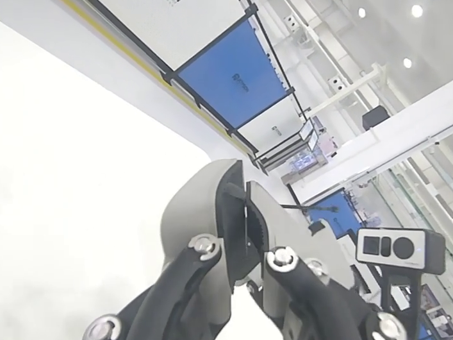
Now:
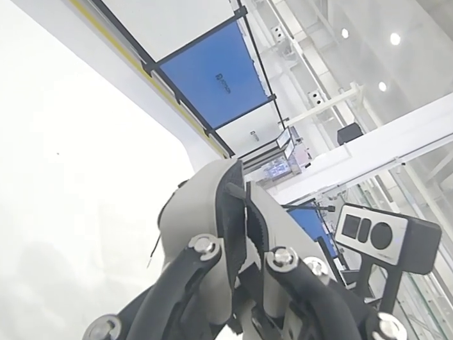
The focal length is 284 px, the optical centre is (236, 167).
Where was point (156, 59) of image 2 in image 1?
[174, 68]
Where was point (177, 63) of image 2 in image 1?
[194, 69]
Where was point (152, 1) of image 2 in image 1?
[165, 13]
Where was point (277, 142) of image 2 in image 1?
[299, 135]
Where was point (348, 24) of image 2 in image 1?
[364, 3]
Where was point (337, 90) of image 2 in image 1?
[359, 73]
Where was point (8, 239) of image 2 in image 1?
[72, 259]
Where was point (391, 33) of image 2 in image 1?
[412, 6]
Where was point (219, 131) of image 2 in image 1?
[241, 130]
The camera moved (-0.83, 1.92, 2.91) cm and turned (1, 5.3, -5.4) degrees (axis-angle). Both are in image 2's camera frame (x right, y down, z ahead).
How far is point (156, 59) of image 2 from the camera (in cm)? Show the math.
Match in image 1: (174, 68)
Lens distortion: small
With the camera's turn undone = (174, 68) rotated by (-1, -5.3, 5.4) degrees = (156, 65)
Shift in y = 65 − 59 = 6 px, too small to triangulate
Depth ≈ 202.9 cm
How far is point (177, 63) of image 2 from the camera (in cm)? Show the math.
Match in image 1: (194, 69)
Lens distortion: small
With the camera's turn undone = (194, 69) rotated by (-1, -5.3, 5.4) degrees = (176, 68)
Shift in y = 68 − 63 = 5 px, too small to triangulate
Depth ≈ 210.8 cm
